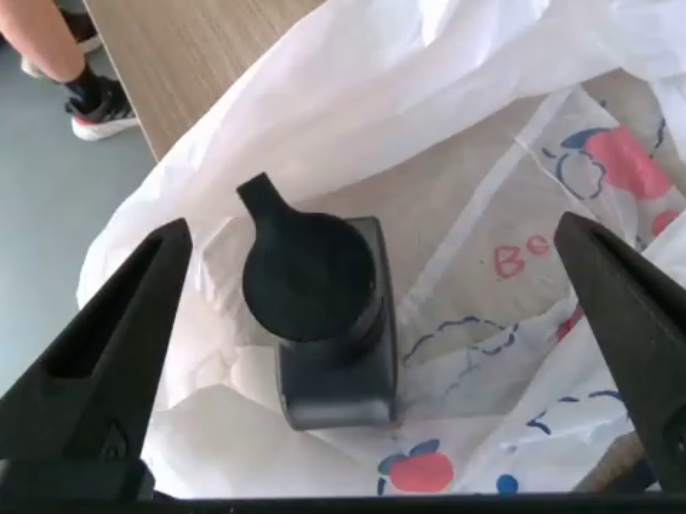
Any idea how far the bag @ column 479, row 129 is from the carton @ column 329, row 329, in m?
0.181
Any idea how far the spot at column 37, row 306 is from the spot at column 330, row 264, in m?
1.289
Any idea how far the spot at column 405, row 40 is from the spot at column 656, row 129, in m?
0.128
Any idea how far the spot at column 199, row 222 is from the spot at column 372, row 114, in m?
0.104
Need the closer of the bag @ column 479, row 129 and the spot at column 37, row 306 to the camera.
bag @ column 479, row 129
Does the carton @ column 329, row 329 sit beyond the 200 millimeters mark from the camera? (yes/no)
No
